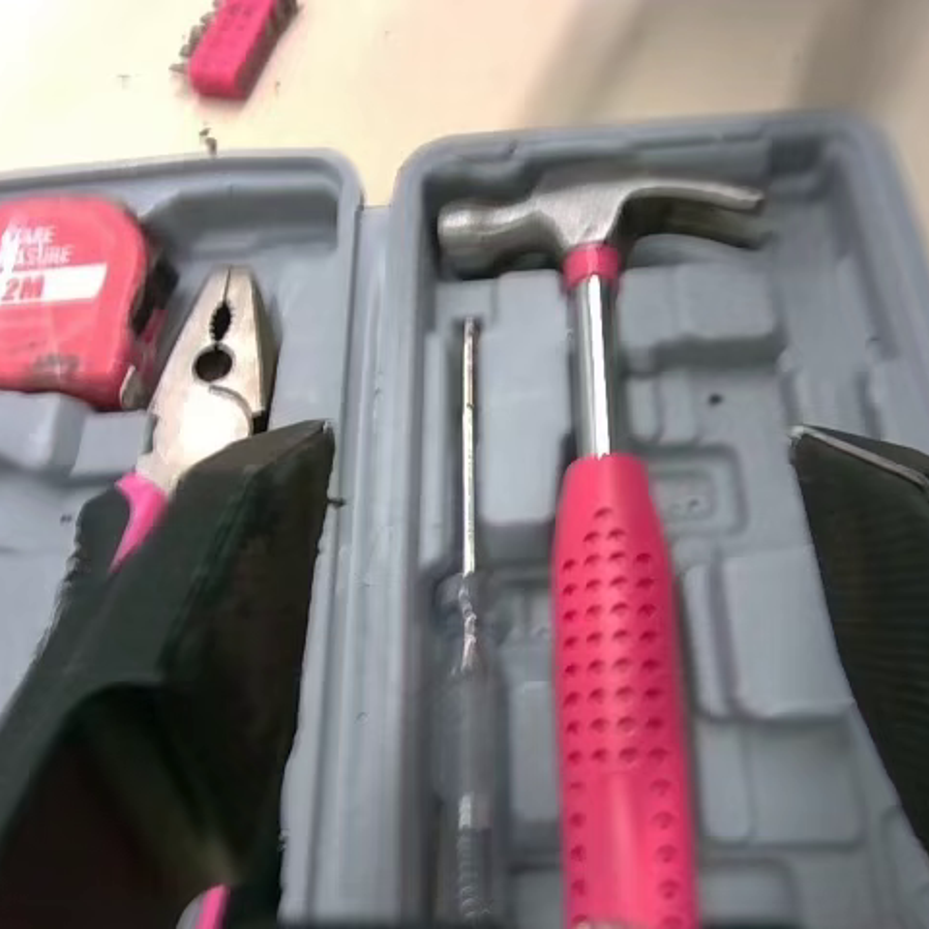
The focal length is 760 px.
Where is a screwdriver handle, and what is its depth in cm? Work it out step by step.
Position in the image: (629, 842)
Opposite edges: (555, 695), (683, 689)
Size in the image = sqrt((683 - 555)**2 + (695 - 689)**2) = 128 px
Real size ~ 2.2 cm
Distance from the camera = focal length * real size / size in the image = 760 * 2.2 / 128 = 13.1 cm
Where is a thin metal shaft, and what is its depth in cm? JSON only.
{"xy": [591, 299], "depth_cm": 16.4}
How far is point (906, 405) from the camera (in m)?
0.155
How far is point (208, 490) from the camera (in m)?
0.070
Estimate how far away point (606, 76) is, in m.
0.231
